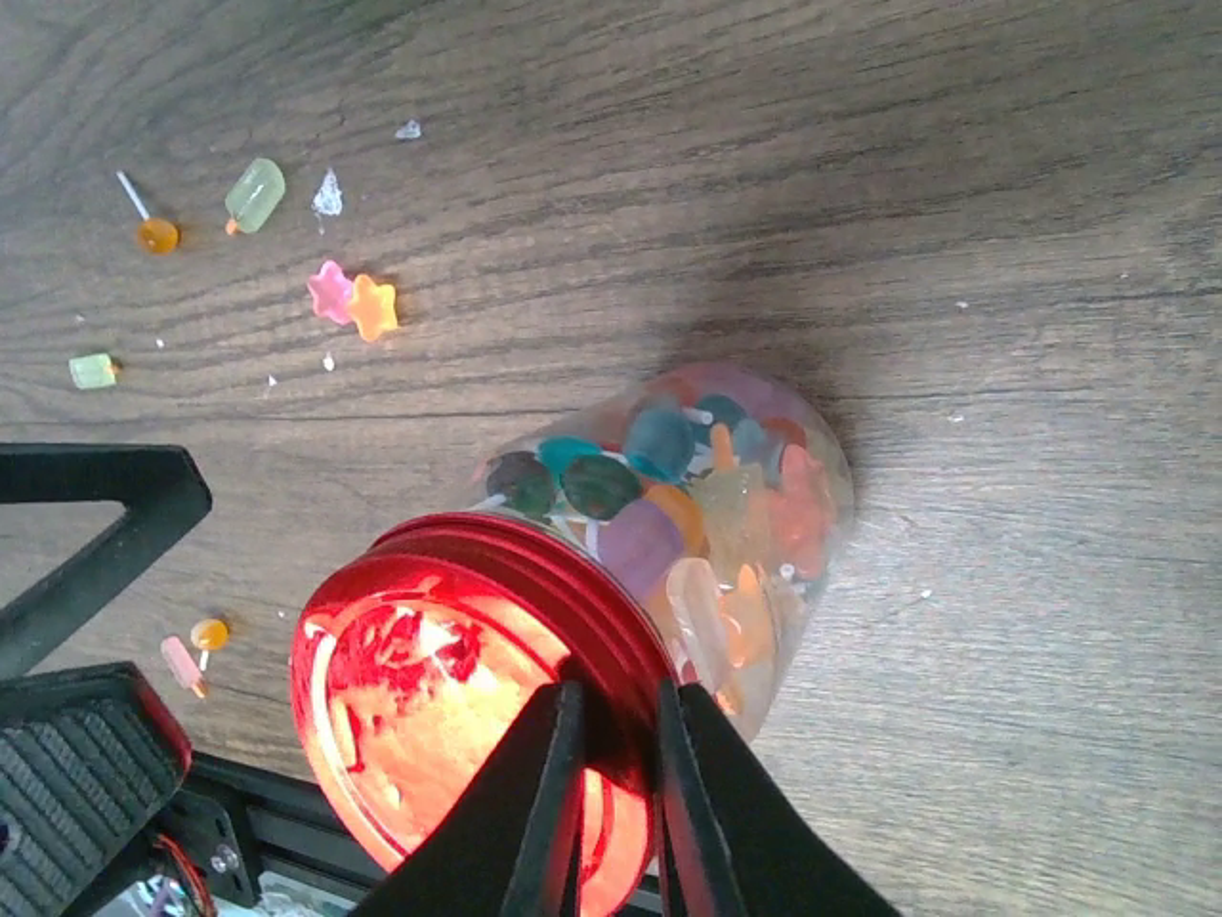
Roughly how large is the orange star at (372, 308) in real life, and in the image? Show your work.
Physical span ≈ 2.1 cm
Edge pixels: (369, 278), (375, 339)
Span in pixels = √((375 - 369)² + (339 - 278)²) = 61 px
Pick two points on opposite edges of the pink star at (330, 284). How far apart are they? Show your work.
Physical span ≈ 2.0 cm
Edge pixels: (330, 260), (330, 318)
Span in pixels = 318 - 260 = 58 px
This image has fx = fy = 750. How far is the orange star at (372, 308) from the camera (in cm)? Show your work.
Distance from the camera = focal length · physical span / span in pixels = 750 · 2.1 / 61 = 25.8 cm
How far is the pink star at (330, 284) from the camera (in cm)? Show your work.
Distance from the camera = focal length · physical span / span in pixels = 750 · 2.0 / 58 = 25.9 cm
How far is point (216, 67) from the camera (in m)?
0.265
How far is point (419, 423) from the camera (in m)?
0.267
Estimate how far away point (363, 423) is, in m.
0.279
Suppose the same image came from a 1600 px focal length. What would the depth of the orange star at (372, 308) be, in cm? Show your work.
Distance from the camera = focal length · physical span / span in pixels = 1600 · 2.1 / 61 = 55.1 cm
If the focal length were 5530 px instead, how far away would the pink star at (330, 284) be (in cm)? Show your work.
Distance from the camera = focal length · physical span / span in pixels = 5530 · 2.0 / 58 = 190.7 cm
